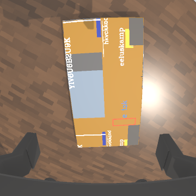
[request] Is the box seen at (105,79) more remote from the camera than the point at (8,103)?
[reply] Nope.
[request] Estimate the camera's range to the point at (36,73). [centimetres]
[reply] 27.6 cm.
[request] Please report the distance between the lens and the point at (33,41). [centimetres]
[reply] 25.4 cm.
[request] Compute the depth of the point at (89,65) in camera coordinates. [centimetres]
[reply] 25.0 cm.
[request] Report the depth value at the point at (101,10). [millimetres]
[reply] 234 mm.
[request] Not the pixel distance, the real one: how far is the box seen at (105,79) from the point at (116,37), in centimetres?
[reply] 6.4 cm.
